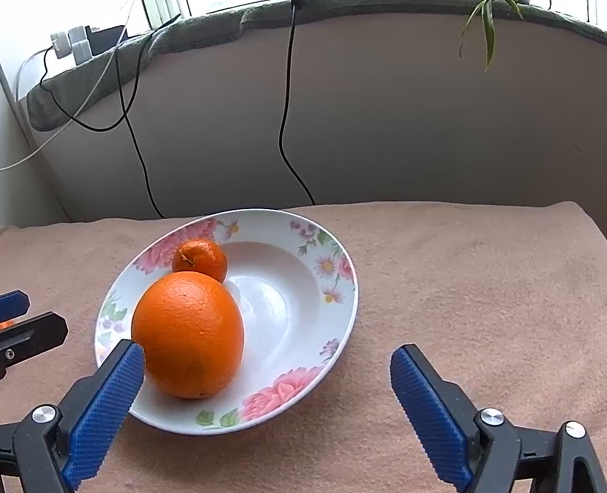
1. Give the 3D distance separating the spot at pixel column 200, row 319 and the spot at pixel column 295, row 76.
318 millimeters.
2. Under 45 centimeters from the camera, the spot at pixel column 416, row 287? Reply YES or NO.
YES.
